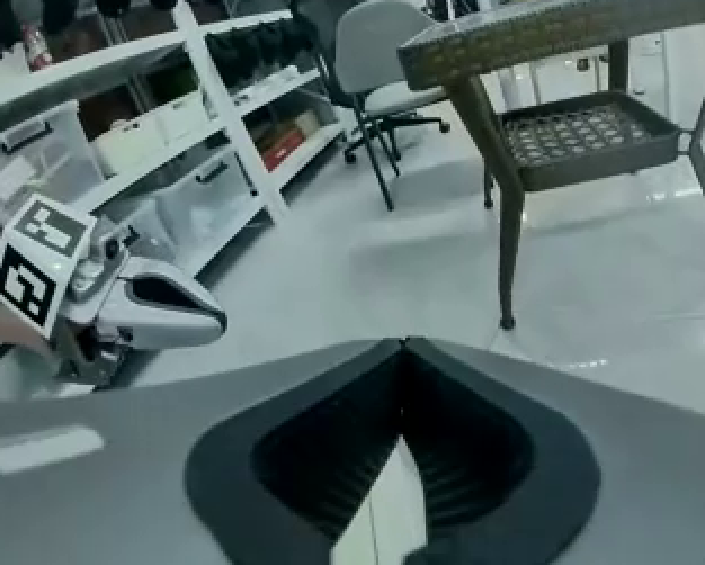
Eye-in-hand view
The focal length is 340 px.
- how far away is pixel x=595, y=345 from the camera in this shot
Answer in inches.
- Estimated at 25.0 inches.
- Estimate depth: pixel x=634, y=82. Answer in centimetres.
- Pixel x=634, y=82 sits about 135.8 centimetres away.
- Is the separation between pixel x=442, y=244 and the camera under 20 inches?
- No.
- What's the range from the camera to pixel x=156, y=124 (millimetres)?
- 1135 millimetres, roughly.
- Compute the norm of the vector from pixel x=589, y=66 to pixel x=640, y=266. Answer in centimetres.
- ~211.1 centimetres
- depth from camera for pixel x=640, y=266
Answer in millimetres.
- I'd estimate 682 millimetres.
